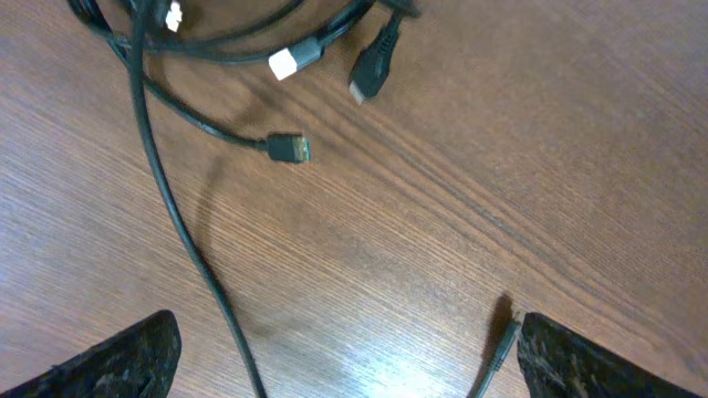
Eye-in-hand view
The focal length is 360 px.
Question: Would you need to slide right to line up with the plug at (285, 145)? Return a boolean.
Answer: False

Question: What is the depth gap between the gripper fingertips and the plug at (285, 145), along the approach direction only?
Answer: 12.5 centimetres

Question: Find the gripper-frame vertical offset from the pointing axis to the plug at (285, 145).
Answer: Up: 1.4 centimetres

